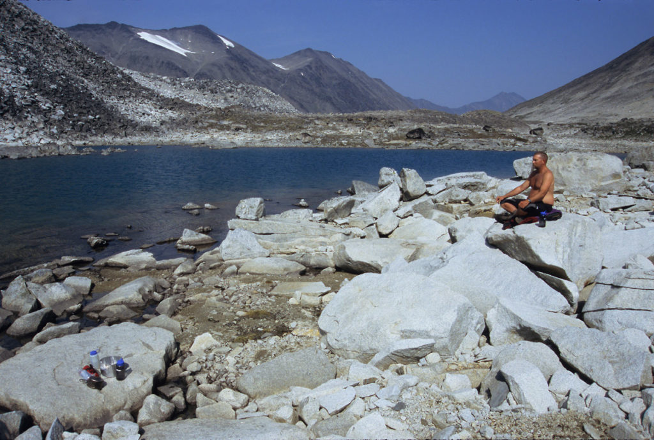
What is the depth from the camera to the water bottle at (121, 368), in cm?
595.7
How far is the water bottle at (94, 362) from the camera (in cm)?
598.4
